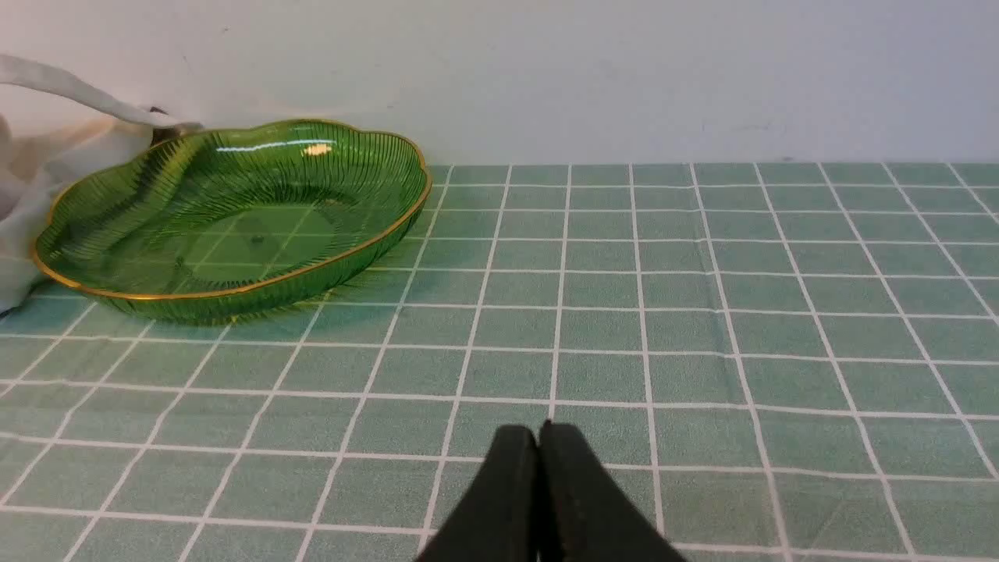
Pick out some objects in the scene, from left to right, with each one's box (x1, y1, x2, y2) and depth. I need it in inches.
1. white plastic object: [0, 54, 180, 313], 20.5 in
2. green glass plate: [34, 120, 431, 323], 20.2 in

